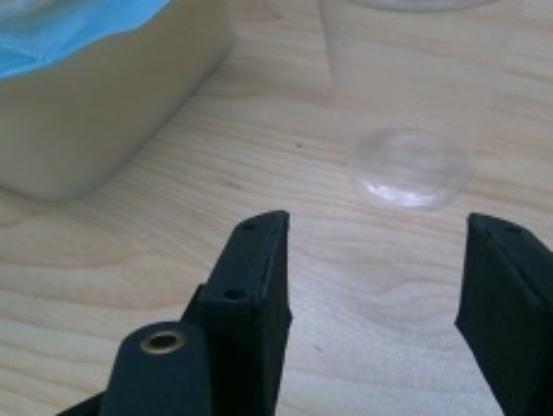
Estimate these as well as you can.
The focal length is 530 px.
### I need to know if the spot at pixel [32, 47] is closer than 10 inches to the camera.
Yep.

### When you look at this picture and think about how far things are from the camera, which would you say is nearer, the spot at pixel [259, 209] or the cup at [418, 64]?
The cup at [418, 64].

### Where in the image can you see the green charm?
I can't spot any green charm.

